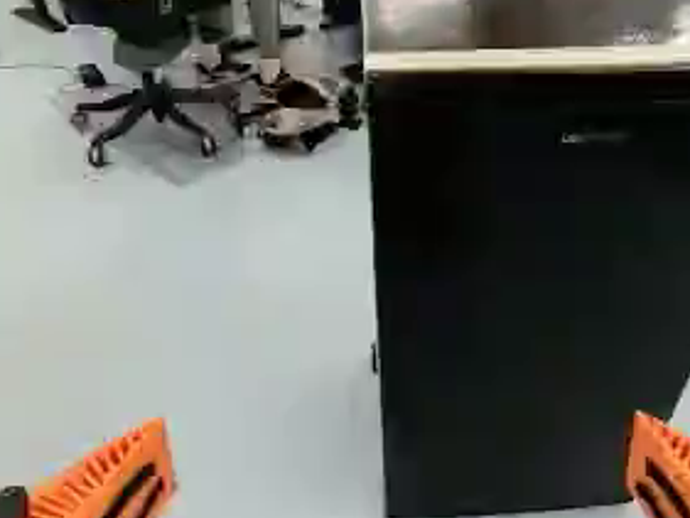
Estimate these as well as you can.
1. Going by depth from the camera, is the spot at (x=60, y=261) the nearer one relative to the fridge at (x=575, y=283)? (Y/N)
N
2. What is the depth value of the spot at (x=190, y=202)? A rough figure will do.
roughly 7 feet
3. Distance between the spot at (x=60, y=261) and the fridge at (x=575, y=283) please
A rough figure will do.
roughly 5 feet
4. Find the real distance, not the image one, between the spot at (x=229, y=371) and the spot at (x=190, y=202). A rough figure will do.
roughly 3 feet
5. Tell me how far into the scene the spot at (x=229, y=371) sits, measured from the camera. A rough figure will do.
roughly 4 feet
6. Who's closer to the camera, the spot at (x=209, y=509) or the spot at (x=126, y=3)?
the spot at (x=209, y=509)
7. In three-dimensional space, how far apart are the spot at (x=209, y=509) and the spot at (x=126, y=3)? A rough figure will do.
roughly 5 feet
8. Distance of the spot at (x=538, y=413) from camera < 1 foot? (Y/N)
N
